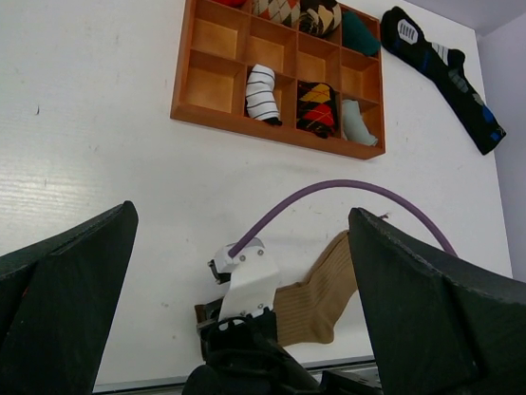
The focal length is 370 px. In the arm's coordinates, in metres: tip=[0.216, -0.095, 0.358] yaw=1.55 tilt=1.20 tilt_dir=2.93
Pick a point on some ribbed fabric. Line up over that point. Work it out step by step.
Ribbed fabric: pixel (309, 307)
Where the gripper would land: (122, 251)
Error right in the image ≈ 0.263 m
Error up in the image ≈ -0.069 m
Image right, in the arm's axes = (cos(yaw), sin(yaw)) = (cos(1.55), sin(1.55)) = (0.021, 1.000)
Image up, in the arm's axes = (-sin(yaw), cos(yaw)) = (-1.000, 0.021)
Move = error right × image right + error up × image up = 0.263 × (0.021, 1.000) + (-0.069) × (-1.000, 0.021) = (0.075, 0.262) m
Goal = tip + move = (0.216, -0.095) + (0.075, 0.262) = (0.291, 0.167) m
Distance to move = √(0.075² + 0.262²) = 0.273 m
Already lined up (within 0.02 m)? 0.273 ≥ 0.02, so no
